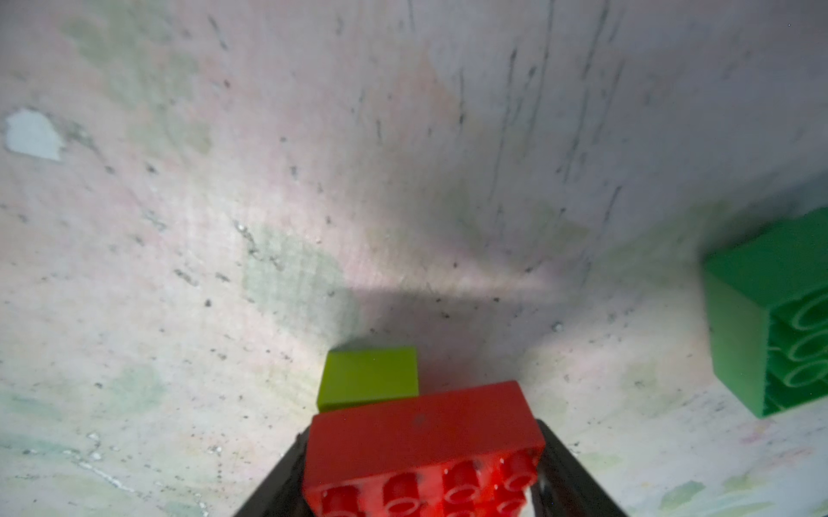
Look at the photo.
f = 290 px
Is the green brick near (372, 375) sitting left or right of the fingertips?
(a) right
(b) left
b

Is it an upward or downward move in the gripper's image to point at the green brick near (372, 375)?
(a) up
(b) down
a

